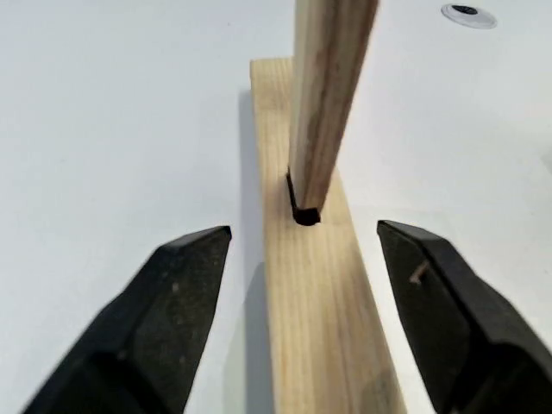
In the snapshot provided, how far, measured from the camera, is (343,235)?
0.326 ft

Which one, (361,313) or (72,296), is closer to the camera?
(361,313)

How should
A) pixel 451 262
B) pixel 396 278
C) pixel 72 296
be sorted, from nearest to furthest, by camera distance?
pixel 451 262
pixel 396 278
pixel 72 296

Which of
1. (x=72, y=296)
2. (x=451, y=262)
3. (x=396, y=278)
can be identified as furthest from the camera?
(x=72, y=296)

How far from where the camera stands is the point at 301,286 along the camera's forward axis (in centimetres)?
8.9

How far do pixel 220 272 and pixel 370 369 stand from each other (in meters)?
0.058

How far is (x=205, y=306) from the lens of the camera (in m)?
0.082

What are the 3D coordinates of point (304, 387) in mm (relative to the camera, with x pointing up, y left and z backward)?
(-47, -5, -74)

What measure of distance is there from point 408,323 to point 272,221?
58 millimetres

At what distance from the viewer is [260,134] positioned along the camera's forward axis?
0.438 feet

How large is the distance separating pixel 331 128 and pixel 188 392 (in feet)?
0.264

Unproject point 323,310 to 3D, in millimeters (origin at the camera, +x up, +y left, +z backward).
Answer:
(-29, -13, -86)

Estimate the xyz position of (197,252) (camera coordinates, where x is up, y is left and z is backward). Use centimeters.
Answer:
(-0.9, 2.5, -7.4)

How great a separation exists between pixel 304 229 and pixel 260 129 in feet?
0.213

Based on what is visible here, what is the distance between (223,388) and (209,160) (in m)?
0.133

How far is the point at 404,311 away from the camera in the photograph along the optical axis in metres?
0.084

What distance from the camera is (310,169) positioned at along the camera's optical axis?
79mm

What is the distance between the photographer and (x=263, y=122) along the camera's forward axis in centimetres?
13.8

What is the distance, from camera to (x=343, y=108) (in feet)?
0.199

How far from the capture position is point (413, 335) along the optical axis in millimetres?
77

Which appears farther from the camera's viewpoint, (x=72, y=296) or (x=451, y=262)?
(x=72, y=296)

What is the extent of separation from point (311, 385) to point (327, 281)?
3.1cm
